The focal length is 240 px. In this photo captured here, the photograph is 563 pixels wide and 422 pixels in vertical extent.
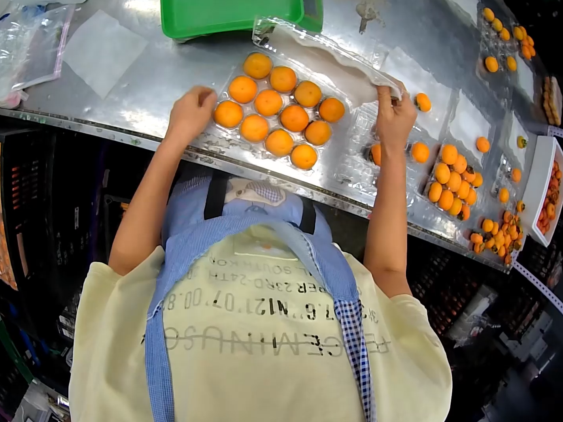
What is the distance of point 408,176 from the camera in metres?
0.527

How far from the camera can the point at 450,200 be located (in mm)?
526

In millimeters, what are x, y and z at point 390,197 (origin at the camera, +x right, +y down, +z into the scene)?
(173, -22, 360)

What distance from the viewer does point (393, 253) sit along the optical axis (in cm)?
36.2

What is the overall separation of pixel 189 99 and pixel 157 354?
0.343 m

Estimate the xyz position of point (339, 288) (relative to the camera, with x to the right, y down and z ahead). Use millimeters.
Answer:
(55, 71, 215)

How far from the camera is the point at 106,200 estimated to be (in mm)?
669

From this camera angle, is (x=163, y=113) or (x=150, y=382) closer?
(x=150, y=382)

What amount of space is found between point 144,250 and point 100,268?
7.5cm

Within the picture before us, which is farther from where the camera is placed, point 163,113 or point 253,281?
point 163,113

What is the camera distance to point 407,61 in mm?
417

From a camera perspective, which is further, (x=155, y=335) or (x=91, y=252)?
(x=91, y=252)

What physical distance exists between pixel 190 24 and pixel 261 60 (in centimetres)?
14.2

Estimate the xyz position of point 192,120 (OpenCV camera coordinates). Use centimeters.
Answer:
(-13.0, -13.6, 32.7)

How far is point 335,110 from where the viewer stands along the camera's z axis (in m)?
0.423

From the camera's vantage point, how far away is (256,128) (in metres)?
0.410

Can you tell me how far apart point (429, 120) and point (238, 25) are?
46.1 cm

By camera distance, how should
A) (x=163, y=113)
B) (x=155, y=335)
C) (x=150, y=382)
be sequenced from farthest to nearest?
(x=163, y=113) → (x=155, y=335) → (x=150, y=382)

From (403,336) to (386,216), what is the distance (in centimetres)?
19.5

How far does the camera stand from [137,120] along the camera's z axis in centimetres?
39.6

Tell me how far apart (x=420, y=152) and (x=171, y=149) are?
49.5 cm

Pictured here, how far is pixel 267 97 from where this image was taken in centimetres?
39.2

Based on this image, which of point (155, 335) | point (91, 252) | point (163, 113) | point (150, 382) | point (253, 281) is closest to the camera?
point (150, 382)
